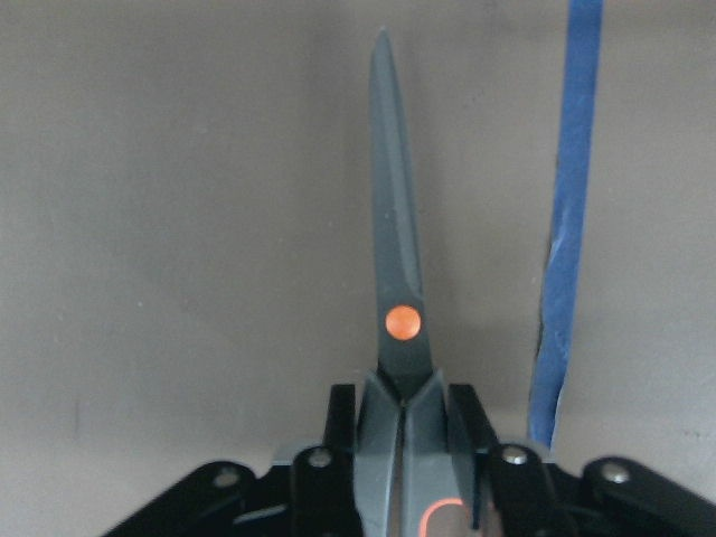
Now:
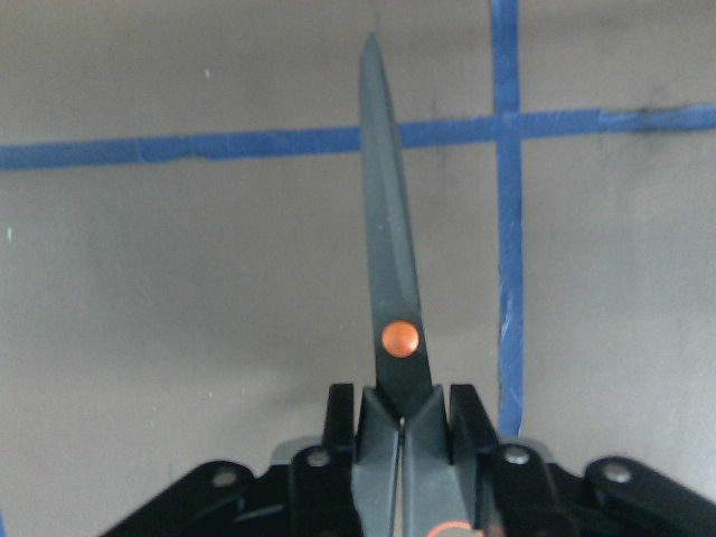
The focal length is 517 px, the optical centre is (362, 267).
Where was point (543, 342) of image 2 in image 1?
[605, 272]
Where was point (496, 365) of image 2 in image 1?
[538, 298]
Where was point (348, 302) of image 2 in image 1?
[345, 190]
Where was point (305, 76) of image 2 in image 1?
out of view
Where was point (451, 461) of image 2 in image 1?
moved
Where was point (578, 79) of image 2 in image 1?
out of view
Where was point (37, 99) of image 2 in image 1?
out of view
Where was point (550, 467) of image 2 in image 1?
on the gripper
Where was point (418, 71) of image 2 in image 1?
out of view
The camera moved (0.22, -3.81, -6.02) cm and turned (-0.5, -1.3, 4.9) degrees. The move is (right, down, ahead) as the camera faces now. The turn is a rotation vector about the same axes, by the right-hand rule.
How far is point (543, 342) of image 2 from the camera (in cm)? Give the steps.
Match in image 1: (605, 272)
Lens distortion: small
Without the rotation = (605, 272) rotated by (0.5, 1.3, -4.9) degrees = (619, 246)
Shift in y = 246 − 342 = -96 px
Pixels from centre = 246 − 267 = -21 px
Depth = (focal length × move down − pixels from centre × move ahead) / shift = (517 × (-3.81) − (-21) × (-6.02)) / (-96) = (-1969.77 − 126.42) / (-96) = -2096.19 / (-96) = 21.8 cm
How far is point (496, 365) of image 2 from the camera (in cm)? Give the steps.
Match in image 1: (538, 298)
Lens distortion: small
Without the rotation = (538, 298) rotated by (0.5, 1.3, -4.9) degrees = (553, 278)
Shift in y = 278 − 365 = -87 px
Pixels from centre = 278 − 267 = 11 px
Depth = (focal length × move down − pixels from centre × move ahead) / shift = (517 × (-3.81) − 11 × (-6.02)) / (-87) = (-1969.77 − (-66.22)) / (-87) = -1903.55 / (-87) = 21.9 cm
